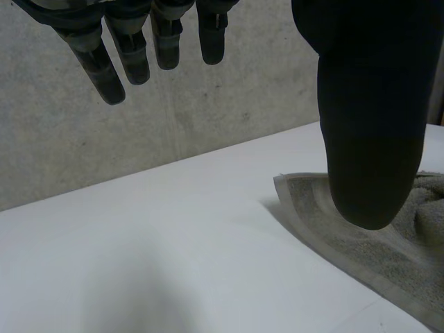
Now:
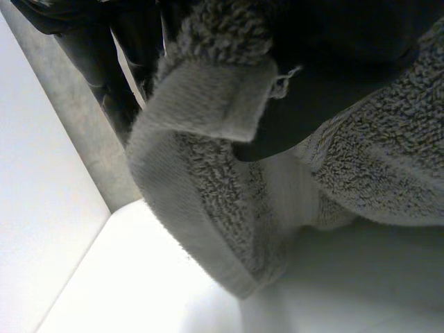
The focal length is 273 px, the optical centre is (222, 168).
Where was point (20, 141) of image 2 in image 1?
out of view
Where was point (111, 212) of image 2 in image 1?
out of view
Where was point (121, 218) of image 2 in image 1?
out of view
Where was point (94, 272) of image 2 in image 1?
out of view
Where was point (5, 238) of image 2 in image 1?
out of view
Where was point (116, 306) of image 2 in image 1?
out of view
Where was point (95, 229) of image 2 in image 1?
out of view
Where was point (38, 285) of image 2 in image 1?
out of view
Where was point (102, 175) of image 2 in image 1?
out of view
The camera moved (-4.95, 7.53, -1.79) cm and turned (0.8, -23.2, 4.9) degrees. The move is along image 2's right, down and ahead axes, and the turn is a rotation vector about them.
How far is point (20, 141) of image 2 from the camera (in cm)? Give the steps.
In image 1: out of view, so can't triangulate
Depth by eye ≈ 48.6 cm
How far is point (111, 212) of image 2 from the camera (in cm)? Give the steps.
In image 1: out of view, so can't triangulate
Depth by eye ≈ 72.7 cm
